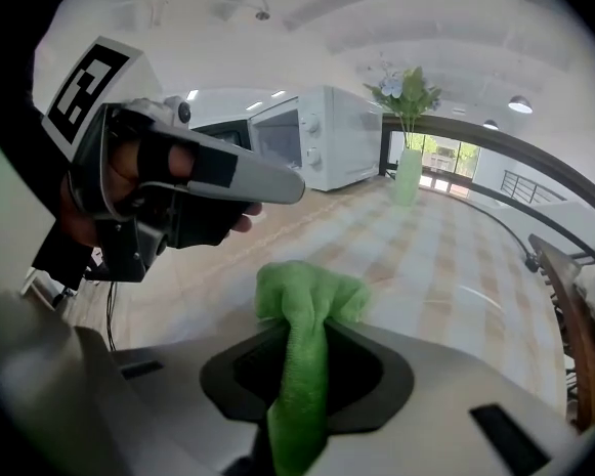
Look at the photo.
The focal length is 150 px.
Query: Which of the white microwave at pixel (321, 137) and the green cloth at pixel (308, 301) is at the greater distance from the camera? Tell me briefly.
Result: The white microwave sits farther back.
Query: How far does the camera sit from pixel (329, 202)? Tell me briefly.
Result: Estimated at 348 millimeters.
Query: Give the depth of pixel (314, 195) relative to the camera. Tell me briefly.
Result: It's 397 millimeters away.
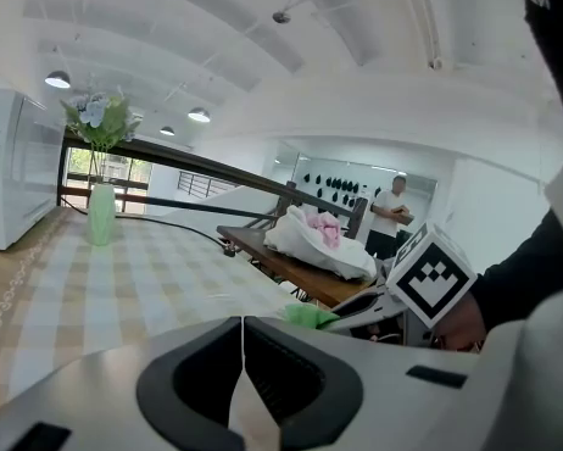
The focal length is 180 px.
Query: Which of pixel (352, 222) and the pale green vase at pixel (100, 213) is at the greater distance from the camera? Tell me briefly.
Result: Pixel (352, 222) sits farther back.
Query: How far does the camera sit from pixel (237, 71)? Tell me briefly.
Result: Estimated at 3405 millimeters.
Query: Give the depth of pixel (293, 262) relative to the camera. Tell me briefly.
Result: It's 644 millimeters away.
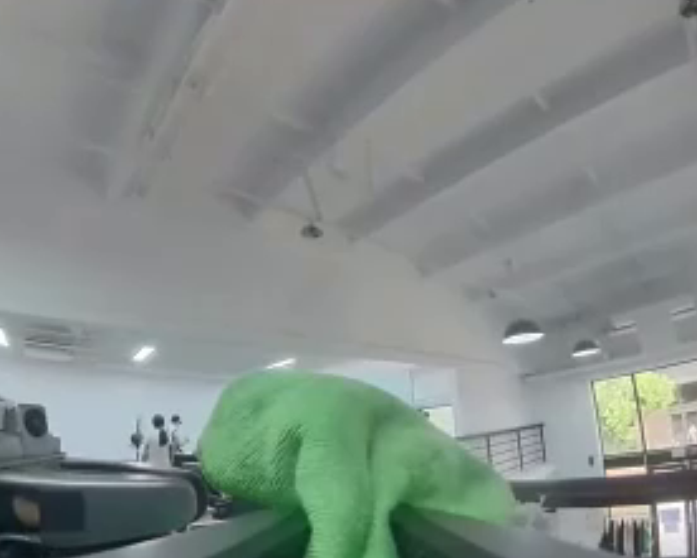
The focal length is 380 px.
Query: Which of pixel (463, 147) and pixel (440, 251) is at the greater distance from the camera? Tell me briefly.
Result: Pixel (440, 251) sits farther back.
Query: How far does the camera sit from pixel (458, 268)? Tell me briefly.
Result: Estimated at 5237 millimeters.
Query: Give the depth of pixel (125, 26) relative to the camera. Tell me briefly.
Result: It's 2028 millimeters away.
